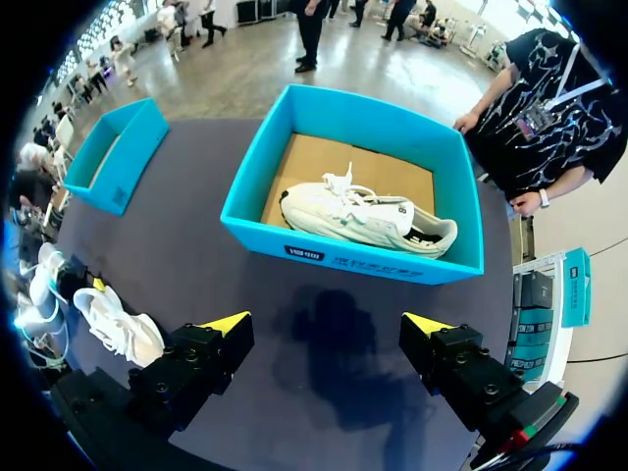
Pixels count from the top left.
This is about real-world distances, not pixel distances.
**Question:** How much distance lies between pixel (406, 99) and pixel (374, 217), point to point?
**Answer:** ~227.7 centimeters.

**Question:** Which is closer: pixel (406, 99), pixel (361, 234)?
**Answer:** Pixel (361, 234).

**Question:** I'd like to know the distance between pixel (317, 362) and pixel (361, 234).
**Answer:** ~23.0 centimeters.

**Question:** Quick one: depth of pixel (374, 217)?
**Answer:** ~28.0 centimeters.

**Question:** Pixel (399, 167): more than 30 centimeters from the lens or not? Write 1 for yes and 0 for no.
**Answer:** 1

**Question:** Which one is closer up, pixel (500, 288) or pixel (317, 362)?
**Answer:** Pixel (317, 362).

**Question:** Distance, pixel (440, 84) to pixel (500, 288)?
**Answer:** ~323.3 centimeters.

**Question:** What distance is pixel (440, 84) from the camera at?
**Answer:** ~208.2 centimeters.

